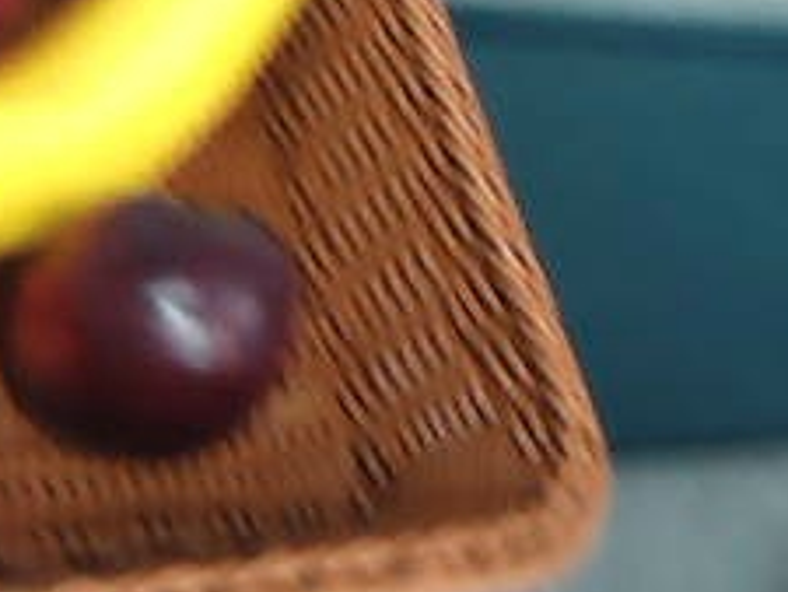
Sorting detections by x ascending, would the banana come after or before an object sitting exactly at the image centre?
Before
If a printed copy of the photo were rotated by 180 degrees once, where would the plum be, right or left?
Right
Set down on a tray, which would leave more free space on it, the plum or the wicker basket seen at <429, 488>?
The plum
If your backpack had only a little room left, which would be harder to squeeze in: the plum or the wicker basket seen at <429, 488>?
The wicker basket
